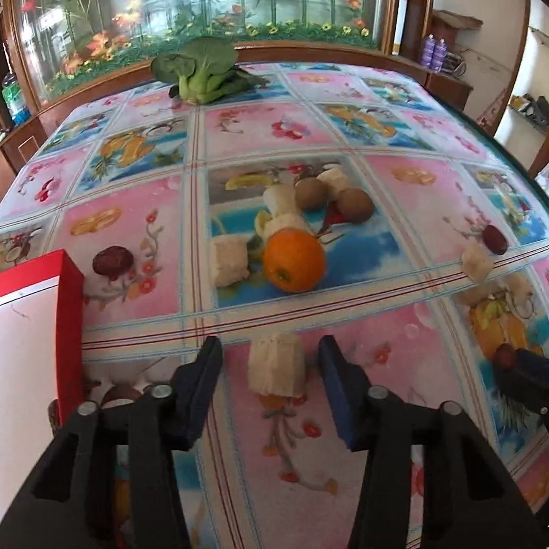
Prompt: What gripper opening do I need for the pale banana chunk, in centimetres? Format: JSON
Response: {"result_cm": 2.4}

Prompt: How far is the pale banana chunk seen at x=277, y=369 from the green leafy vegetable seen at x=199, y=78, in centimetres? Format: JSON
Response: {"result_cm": 34.6}

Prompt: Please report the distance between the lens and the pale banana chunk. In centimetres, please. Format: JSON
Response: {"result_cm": 9.6}

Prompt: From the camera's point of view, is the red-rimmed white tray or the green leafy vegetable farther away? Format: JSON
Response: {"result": "green leafy vegetable"}

